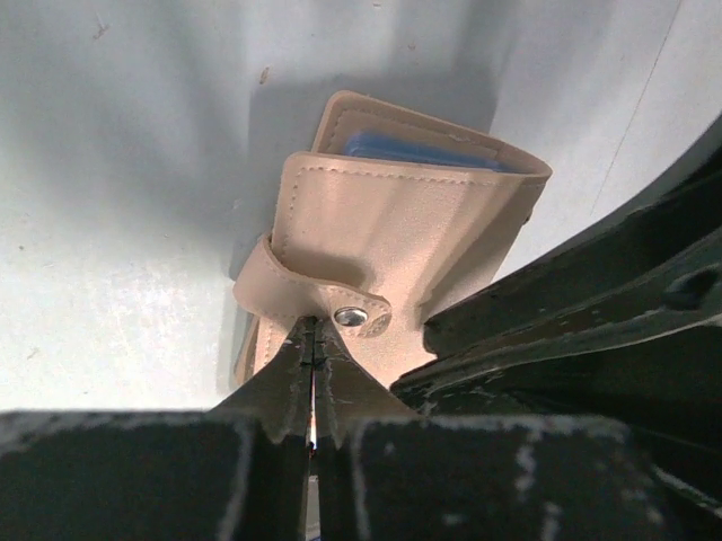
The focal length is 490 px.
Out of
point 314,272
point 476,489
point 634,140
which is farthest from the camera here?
point 634,140

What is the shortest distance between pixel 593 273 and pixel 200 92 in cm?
10.5

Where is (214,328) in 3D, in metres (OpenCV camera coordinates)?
(-0.046, 0.018, 0.150)

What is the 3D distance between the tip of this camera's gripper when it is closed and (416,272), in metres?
0.036

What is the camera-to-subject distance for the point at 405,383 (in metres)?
0.131

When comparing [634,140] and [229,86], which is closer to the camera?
[229,86]

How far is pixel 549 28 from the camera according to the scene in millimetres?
143

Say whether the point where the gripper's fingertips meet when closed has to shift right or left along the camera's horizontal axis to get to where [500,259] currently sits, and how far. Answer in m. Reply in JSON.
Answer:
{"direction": "right", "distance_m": 0.059}

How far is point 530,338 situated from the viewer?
108mm

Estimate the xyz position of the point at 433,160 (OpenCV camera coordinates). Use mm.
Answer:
(20, -31, 139)

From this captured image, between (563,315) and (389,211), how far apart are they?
0.051m

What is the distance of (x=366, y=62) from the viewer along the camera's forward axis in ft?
0.405

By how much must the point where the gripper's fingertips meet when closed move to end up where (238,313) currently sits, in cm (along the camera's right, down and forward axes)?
(-2.4, -0.6, 0.2)

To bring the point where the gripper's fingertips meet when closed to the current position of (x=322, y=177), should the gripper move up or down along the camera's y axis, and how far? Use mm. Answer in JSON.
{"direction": "up", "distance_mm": 43}

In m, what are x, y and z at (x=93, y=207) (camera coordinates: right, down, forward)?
(-0.065, -0.015, 0.112)

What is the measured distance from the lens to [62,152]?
10.2cm

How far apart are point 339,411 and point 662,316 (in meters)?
0.058

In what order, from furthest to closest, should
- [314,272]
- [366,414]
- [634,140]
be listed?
[634,140] > [314,272] > [366,414]

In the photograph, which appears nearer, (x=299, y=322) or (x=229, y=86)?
(x=229, y=86)

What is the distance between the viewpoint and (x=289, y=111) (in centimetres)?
12.1

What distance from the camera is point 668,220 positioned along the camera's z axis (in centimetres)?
11.8

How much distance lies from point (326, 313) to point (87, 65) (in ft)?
0.285

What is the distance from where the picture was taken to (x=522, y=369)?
0.113 m

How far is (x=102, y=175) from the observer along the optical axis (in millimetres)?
109

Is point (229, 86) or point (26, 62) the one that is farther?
point (229, 86)

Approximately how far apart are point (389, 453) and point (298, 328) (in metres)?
0.105

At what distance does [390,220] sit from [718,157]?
0.243 feet
